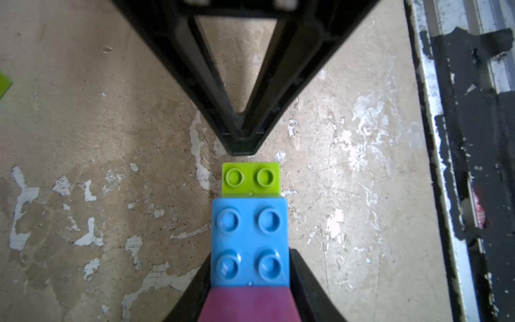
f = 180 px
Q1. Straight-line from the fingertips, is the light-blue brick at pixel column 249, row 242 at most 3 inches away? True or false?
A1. true

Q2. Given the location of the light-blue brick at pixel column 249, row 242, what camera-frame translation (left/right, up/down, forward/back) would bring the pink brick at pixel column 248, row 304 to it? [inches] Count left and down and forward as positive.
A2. [+0.0, -0.6, +0.4]

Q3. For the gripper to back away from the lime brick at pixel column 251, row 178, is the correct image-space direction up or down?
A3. down

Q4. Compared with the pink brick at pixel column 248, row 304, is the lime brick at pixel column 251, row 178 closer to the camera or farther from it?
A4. farther

